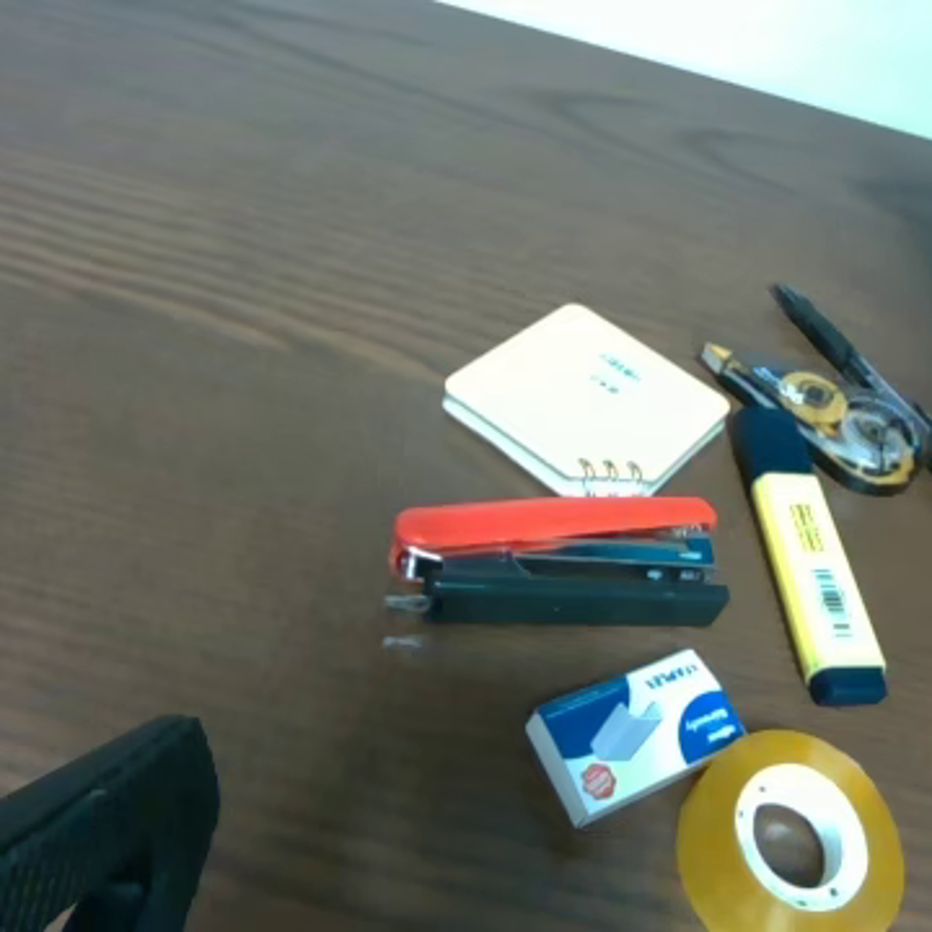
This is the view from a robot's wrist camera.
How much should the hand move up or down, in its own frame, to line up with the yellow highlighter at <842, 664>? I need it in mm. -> down by 92
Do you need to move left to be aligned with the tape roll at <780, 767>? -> No.
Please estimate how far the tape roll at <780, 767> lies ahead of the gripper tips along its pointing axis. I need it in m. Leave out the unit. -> 0.093
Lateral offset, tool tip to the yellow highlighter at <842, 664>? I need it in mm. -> right by 75
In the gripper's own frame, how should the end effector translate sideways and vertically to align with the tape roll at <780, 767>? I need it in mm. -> right by 50, down by 96
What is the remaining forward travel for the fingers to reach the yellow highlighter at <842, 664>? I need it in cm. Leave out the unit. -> 13.0
